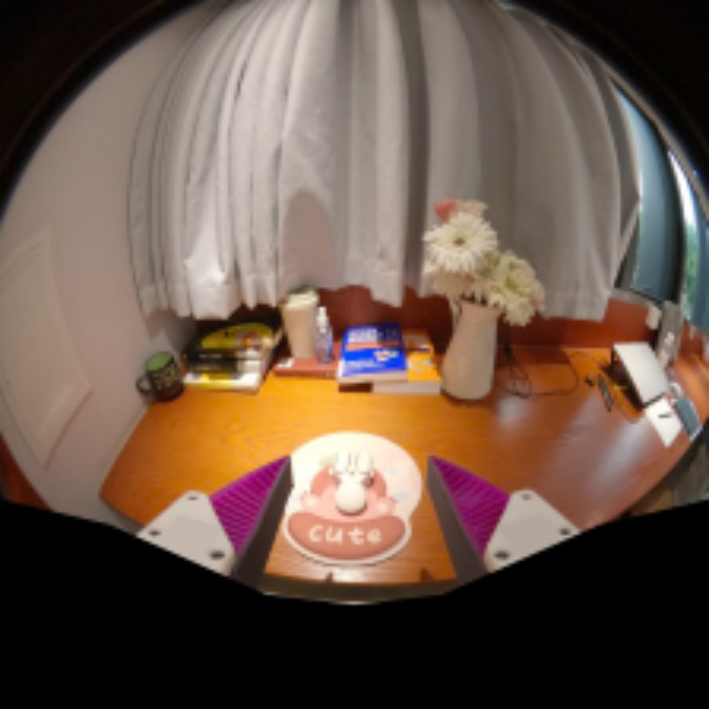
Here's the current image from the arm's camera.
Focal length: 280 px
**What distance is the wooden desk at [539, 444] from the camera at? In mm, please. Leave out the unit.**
434

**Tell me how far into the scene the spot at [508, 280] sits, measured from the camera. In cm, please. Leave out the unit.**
39.7

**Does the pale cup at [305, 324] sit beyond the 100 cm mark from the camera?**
No.

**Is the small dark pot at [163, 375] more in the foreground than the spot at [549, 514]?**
No.

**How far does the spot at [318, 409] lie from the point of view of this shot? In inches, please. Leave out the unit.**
21.8

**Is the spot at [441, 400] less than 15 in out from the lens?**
No.

